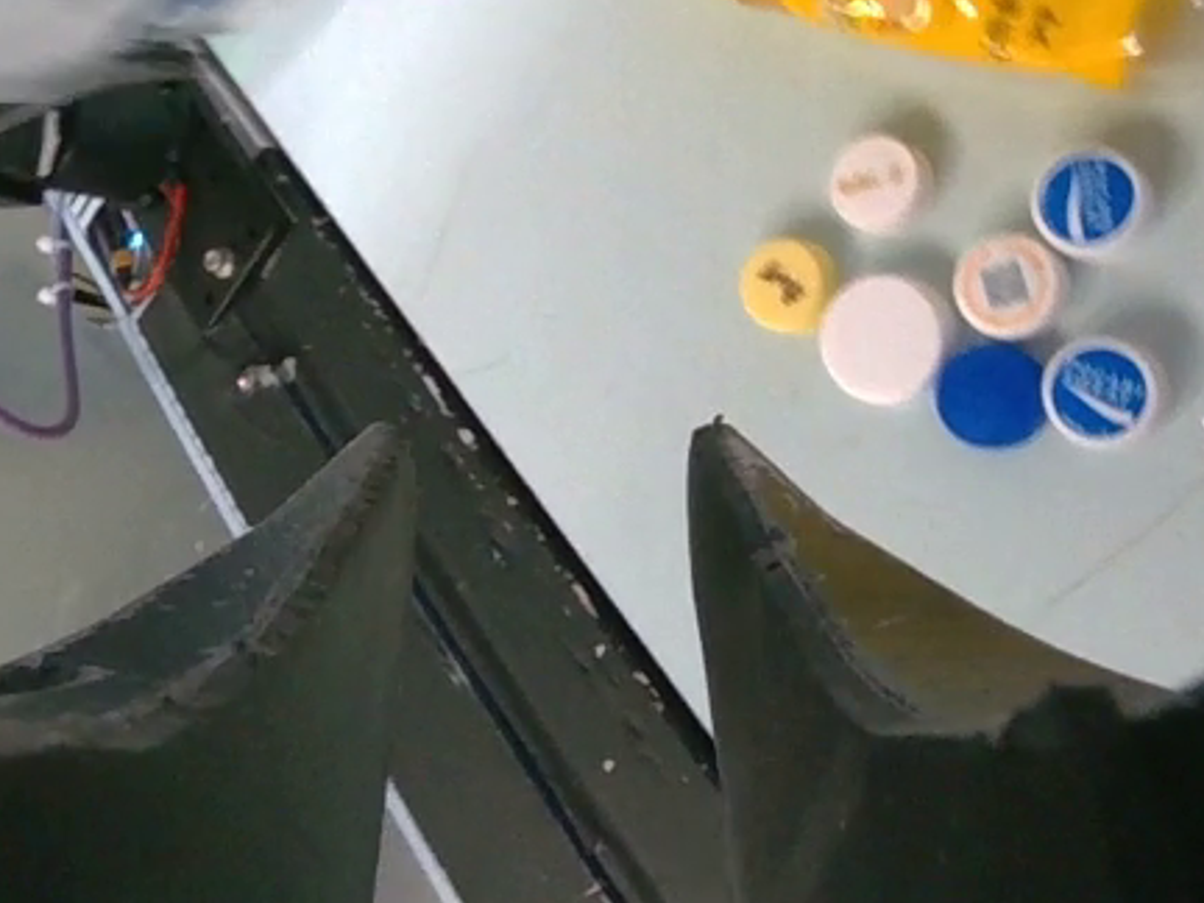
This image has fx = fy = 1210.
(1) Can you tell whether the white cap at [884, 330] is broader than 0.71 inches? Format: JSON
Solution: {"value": true}
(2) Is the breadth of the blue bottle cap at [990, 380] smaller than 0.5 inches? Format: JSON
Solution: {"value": false}
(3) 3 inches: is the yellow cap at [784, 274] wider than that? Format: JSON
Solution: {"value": false}
